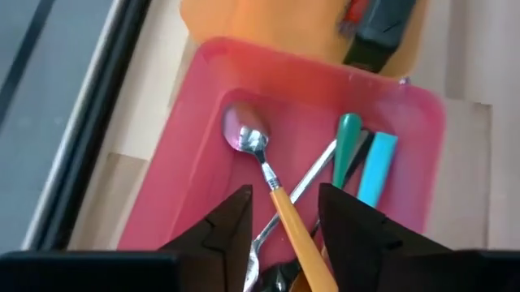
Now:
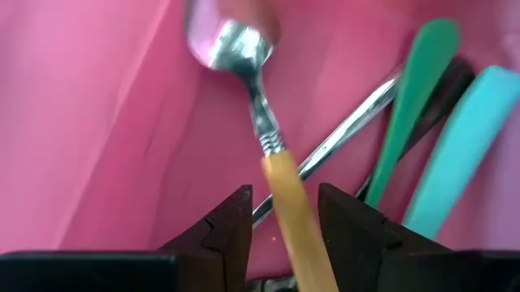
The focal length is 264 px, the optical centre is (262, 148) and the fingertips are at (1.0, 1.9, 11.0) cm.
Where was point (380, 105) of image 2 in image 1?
[327, 159]
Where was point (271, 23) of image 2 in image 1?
[266, 125]
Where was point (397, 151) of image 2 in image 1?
[342, 182]
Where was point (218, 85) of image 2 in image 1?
[243, 159]
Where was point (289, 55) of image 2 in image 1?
[277, 141]
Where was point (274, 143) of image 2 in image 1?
[275, 184]
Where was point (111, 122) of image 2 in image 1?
[187, 187]
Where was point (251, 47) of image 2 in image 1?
[257, 138]
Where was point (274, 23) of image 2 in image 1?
[267, 125]
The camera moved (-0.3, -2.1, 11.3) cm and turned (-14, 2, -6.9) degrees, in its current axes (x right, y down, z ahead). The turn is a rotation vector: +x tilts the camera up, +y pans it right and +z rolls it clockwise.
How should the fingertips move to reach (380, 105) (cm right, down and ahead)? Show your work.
Match in image 1: (327, 159)
Lens distortion: small
Without the rotation = (327, 159) rotated by (14, -2, 6.9) degrees = (320, 101)
Parallax in x = 320 - 380 = -60 px
Pixels from centre = 320 - 262 = 58 px
Depth = (focal length * move right - pixels from centre * move ahead) / parallax = (264 * (-0.3) - 58 * 11.3) / (-60) = (-79.2 - 655.4) / (-60) = -734.6 / (-60) = 12.2 cm
Right of the camera = (x - centre x) * depth / focal length = (380 - 262) * 12.2 / 264 = 5.5 cm
Down from the camera = (y - centre y) * depth / focal length = (105 - 148) * 12.2 / 264 = -2.0 cm
Offset = (right, down, depth) - fingertips = (5.5, -2.0, 12.2) - (1.0, 1.9, 11.0) = (4.5, -3.9, 1.2) cm
Would the fingertips close on that exact spot? no
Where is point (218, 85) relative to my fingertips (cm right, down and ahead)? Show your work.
Match in image 1: (243, 159)
Lens distortion: small
Without the rotation = (243, 159) rotated by (14, -2, 6.9) degrees = (236, 91)
Parallax in x = 236 - 218 = 18 px
Pixels from centre = 236 - 262 = -26 px
Depth = (focal length * move right - pixels from centre * move ahead) / parallax = (264 * (-0.3) - (-26) * 11.3) / 18 = (-79.2 - (-293.8)) / 18 = 214.6 / 18 = 11.9 cm
Right of the camera = (x - centre x) * depth / focal length = (218 - 262) * 11.9 / 264 = -2.0 cm
Down from the camera = (y - centre y) * depth / focal length = (85 - 148) * 11.9 / 264 = -2.8 cm
Offset = (right, down, depth) - fingertips = (-2.0, -2.8, 11.9) - (1.0, 1.9, 11.0) = (-3.0, -4.7, 0.9) cm
Would the fingertips close on that exact spot? no
